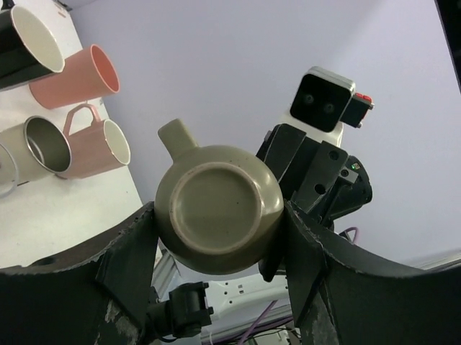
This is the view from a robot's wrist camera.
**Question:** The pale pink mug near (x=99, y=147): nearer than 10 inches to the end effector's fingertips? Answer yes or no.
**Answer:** No.

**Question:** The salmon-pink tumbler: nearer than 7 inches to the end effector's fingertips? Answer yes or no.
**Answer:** No.

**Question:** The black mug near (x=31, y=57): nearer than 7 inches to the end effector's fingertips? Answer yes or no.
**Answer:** No.

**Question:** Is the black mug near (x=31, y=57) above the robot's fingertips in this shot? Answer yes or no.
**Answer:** Yes.

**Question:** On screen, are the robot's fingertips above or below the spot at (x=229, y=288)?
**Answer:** Above.

